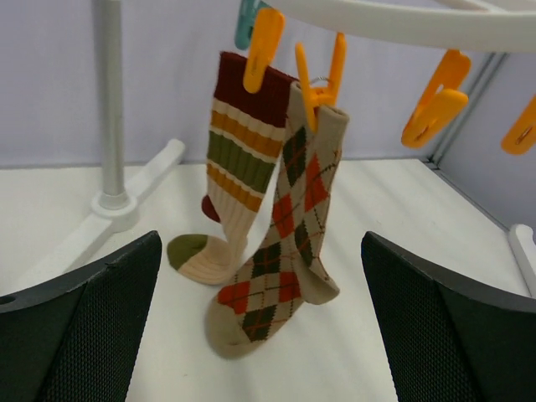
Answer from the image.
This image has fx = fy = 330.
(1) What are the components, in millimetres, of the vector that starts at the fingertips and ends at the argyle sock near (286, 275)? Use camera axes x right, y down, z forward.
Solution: (20, 52, 166)
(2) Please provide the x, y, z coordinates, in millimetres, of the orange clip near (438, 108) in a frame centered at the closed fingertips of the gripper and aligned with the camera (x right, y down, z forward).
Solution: (89, -66, 16)
